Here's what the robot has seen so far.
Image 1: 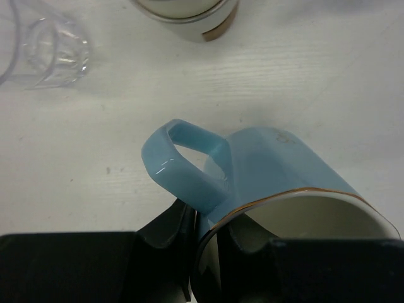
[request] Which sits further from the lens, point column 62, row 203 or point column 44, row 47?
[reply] Point column 62, row 203 sits farther back.
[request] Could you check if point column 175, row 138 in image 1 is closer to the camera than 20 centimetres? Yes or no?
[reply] Yes.
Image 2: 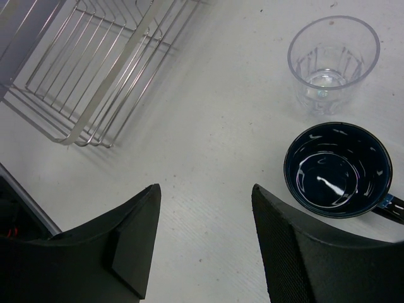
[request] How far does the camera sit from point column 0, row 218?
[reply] Approximately 41.2 centimetres.
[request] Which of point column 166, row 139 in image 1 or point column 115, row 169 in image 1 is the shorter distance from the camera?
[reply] Point column 166, row 139 in image 1 is nearer the lens.
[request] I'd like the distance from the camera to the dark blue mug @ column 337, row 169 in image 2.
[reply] Depth: 29.0 centimetres.
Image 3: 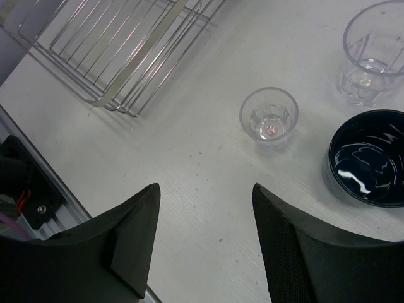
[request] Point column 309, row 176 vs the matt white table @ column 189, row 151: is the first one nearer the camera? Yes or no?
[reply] Yes.
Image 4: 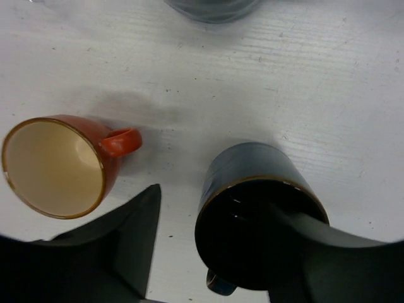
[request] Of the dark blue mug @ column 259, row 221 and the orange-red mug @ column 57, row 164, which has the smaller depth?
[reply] the dark blue mug
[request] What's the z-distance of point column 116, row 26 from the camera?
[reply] Roughly 16.7 centimetres.
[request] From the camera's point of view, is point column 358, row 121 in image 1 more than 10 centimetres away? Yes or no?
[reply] Yes.
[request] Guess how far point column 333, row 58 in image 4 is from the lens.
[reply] I'd estimate 16.0 centimetres.
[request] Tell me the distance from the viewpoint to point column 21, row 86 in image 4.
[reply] It's roughly 18.6 centimetres from the lens.
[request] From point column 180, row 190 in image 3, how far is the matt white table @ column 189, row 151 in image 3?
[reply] Approximately 5.8 centimetres.
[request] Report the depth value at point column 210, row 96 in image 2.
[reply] Roughly 37.7 centimetres.
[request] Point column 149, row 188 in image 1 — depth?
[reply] Approximately 25.7 centimetres.
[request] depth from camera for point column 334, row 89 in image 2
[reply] That's 23.5 centimetres.
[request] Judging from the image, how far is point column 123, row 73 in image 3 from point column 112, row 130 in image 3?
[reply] Around 14.3 centimetres.
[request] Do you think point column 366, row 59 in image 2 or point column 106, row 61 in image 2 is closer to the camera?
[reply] It looks like point column 366, row 59 in image 2 is nearer.
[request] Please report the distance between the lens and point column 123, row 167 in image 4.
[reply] Maybe 19.8 centimetres.
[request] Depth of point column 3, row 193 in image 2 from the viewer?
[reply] Somewhere near 46.5 centimetres.
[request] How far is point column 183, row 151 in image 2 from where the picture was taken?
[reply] Depth: 37.1 centimetres.
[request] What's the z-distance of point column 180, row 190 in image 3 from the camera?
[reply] Close to 35.3 centimetres.
